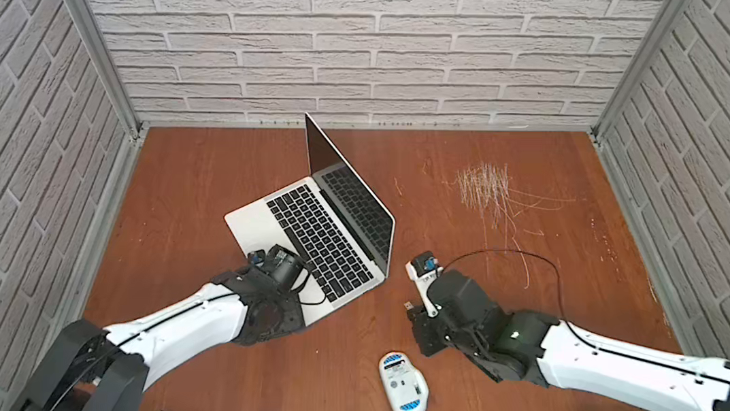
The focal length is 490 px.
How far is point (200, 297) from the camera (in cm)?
59.6
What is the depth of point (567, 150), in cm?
120.2
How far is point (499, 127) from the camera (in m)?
1.278
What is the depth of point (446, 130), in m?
1.249
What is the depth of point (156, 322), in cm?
51.7
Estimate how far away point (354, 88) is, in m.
1.194
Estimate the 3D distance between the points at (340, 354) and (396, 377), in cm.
11.2
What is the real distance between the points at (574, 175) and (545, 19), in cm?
36.4
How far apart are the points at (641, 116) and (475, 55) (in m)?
0.403
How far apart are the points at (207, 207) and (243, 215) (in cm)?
9.1
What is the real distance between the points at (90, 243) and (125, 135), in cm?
30.8
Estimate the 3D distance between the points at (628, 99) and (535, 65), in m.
0.243
